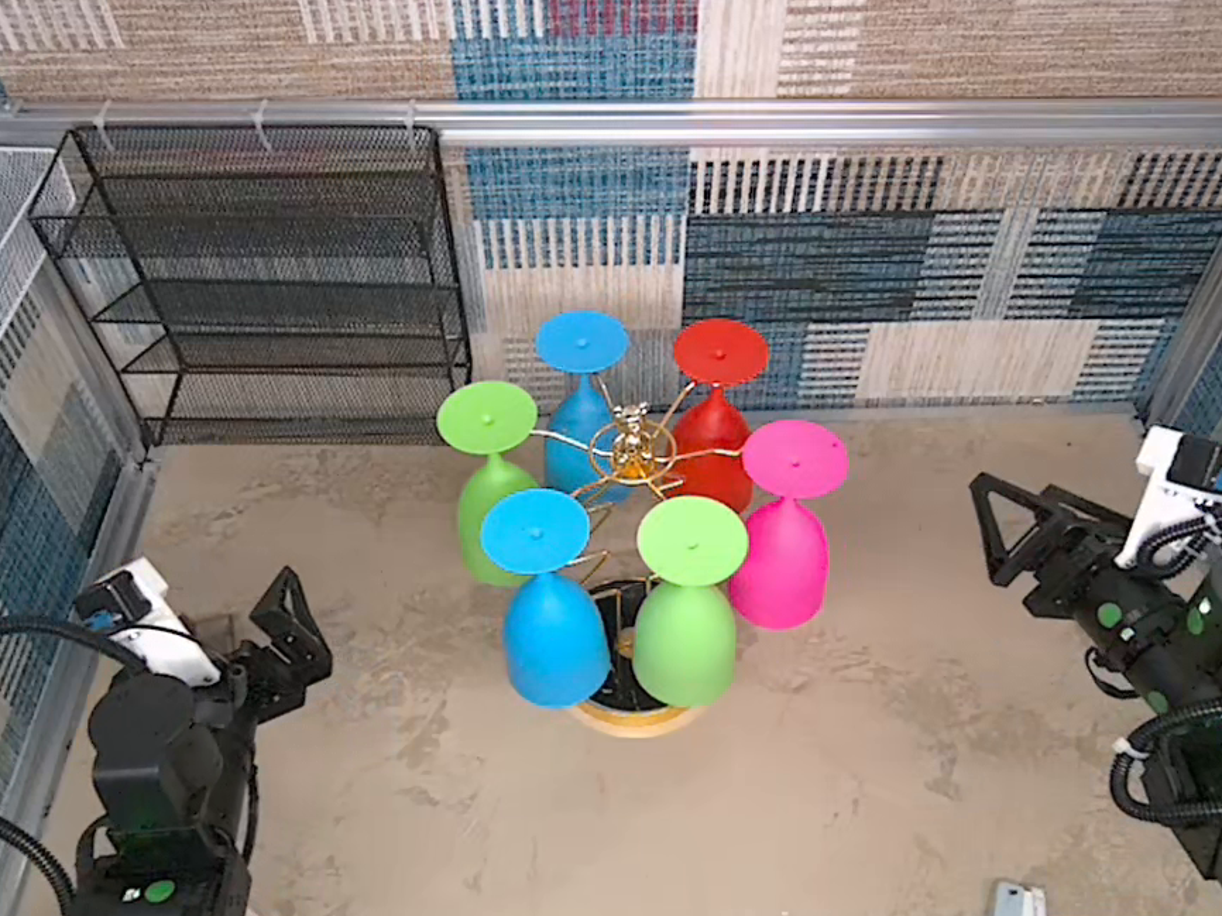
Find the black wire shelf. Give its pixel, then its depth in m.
(246, 285), 1.113 m
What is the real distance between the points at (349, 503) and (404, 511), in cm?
6.3
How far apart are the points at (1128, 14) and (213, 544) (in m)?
0.99
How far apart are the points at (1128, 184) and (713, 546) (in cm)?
64.2
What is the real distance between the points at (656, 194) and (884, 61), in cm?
23.7
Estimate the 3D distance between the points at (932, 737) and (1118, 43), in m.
0.63
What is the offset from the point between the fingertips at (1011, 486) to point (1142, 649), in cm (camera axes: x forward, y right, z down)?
-10.2, 4.3, 10.5
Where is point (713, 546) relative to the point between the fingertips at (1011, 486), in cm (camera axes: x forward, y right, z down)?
-3.7, -21.7, 4.3
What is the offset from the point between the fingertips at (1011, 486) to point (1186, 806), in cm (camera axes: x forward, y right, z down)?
-17.0, 3.4, 18.5
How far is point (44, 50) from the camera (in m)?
0.91
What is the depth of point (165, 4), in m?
0.89
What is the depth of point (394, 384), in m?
1.21
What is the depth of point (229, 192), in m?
1.03
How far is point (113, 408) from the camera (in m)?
1.23
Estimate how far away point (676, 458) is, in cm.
79.9
